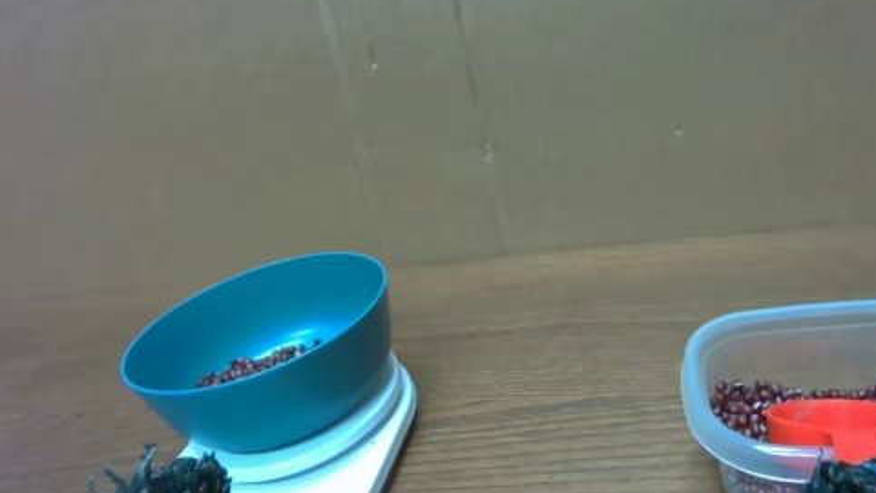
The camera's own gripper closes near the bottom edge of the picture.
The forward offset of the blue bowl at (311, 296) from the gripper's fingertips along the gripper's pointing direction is 34.1 cm.
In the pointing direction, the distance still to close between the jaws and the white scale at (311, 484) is 19.0 cm.
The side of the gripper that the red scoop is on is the right.
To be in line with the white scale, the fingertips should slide 12.3 cm to the left.
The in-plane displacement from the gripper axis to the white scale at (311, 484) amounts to 12.3 cm to the left and 18.5 cm down.
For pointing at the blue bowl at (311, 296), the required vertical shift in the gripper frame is down.
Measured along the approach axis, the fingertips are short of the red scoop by 13.0 cm.
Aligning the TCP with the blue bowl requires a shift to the left.
